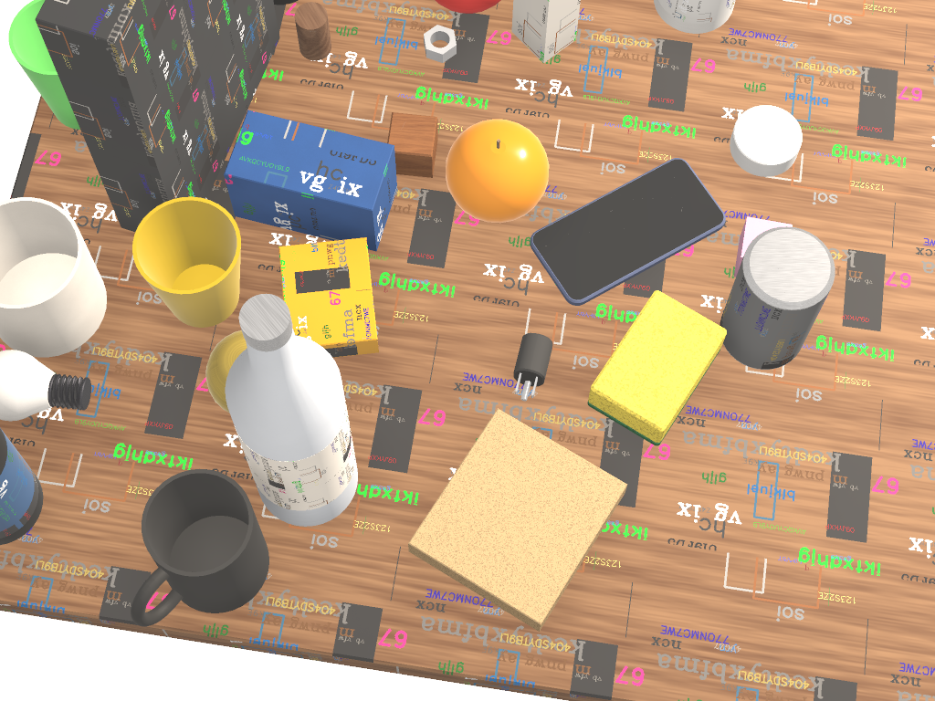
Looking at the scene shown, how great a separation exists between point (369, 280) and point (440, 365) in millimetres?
86

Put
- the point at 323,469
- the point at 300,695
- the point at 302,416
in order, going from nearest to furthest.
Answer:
the point at 302,416 < the point at 323,469 < the point at 300,695

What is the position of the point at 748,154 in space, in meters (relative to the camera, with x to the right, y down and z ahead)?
(0.226, -0.158, 1.330)

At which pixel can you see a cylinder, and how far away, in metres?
[313,31], 1.347 metres

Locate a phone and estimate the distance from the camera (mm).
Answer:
[626, 231], 1318 mm

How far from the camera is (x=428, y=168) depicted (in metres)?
1.329

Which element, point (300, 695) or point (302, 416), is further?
point (300, 695)

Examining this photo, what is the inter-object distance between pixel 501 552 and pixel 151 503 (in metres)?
0.255

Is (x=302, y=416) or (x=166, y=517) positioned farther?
(x=166, y=517)

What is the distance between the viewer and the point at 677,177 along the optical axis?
1.337 metres

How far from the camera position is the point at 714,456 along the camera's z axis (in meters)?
1.254

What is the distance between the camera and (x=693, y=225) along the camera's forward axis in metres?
1.320

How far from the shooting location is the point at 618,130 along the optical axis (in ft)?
4.472

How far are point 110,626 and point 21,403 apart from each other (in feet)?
0.583

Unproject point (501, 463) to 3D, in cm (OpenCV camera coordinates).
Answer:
(2.5, 8.4, 122.7)

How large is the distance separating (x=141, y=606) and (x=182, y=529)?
106mm

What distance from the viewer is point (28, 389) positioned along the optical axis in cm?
122.4

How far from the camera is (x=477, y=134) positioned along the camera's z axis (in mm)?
1279

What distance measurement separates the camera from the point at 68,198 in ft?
4.382
